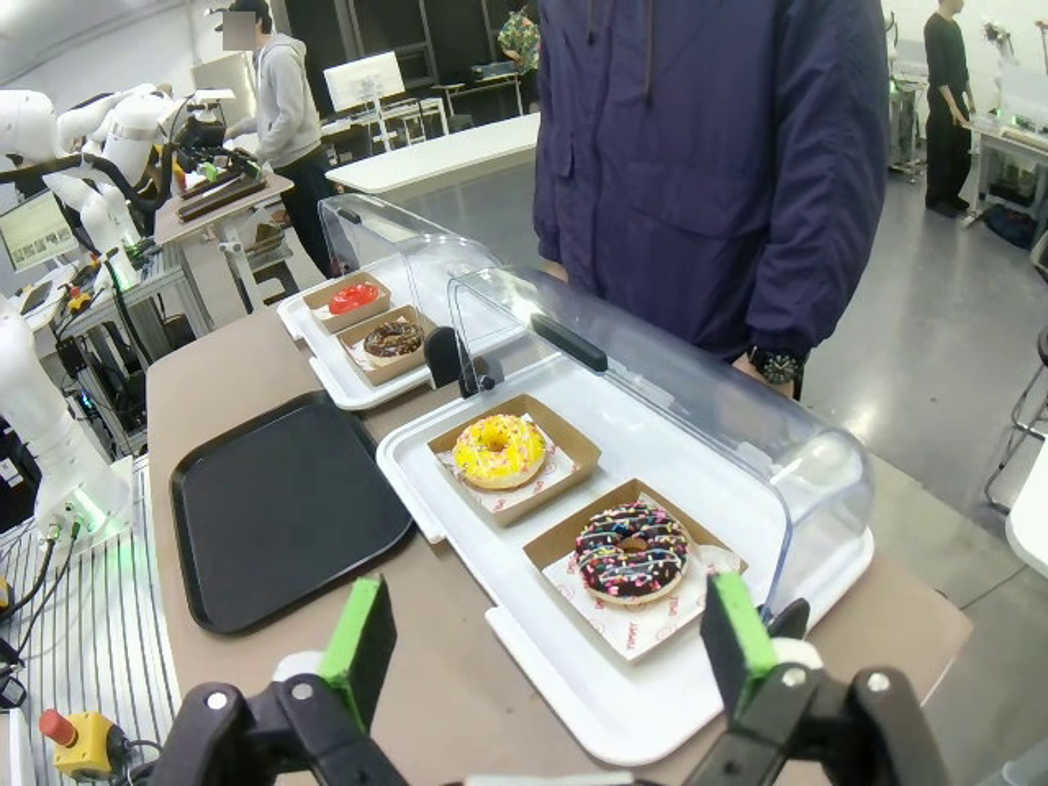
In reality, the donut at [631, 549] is 0.089 meters wide.
